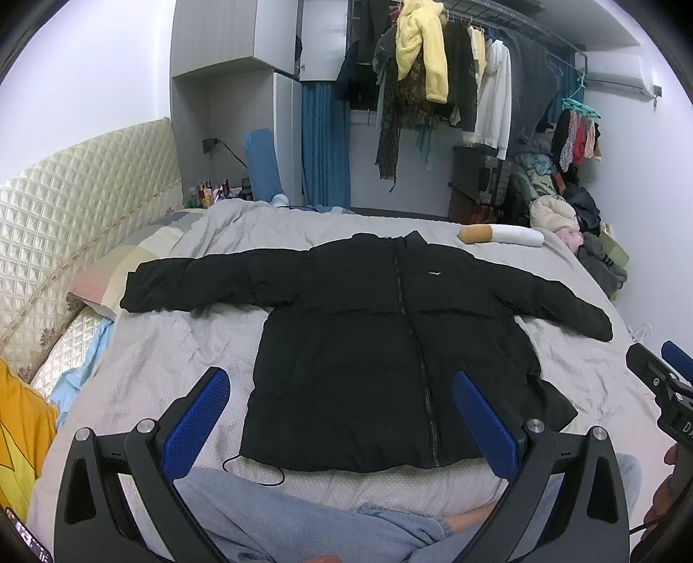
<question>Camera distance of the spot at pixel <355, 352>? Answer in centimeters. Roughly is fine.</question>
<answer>approximately 47 cm</answer>
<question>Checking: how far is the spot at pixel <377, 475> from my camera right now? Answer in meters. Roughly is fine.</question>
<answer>approximately 0.32 m</answer>
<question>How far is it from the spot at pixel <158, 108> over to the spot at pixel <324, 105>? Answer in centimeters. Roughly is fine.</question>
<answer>approximately 138 cm</answer>
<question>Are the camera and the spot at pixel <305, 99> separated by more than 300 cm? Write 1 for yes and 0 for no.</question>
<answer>0</answer>
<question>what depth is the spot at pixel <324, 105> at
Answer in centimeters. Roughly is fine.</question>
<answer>approximately 183 cm</answer>
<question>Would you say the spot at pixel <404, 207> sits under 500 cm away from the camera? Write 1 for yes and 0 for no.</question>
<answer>1</answer>
